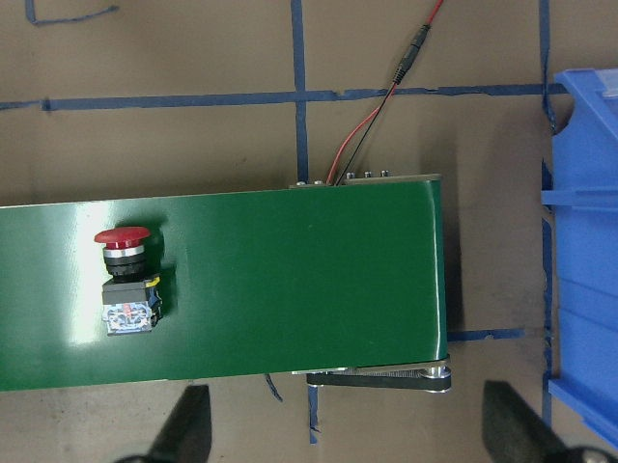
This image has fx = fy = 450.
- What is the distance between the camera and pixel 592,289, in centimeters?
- 38.7 cm.
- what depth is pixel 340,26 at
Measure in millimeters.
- I'd estimate 419 mm.
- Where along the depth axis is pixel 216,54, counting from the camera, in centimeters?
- 41.6 cm from the camera.
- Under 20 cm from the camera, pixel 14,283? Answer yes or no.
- No.
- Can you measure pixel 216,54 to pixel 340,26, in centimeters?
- I'd say 11.8 cm.
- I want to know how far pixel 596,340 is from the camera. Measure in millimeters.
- It's about 385 mm away.
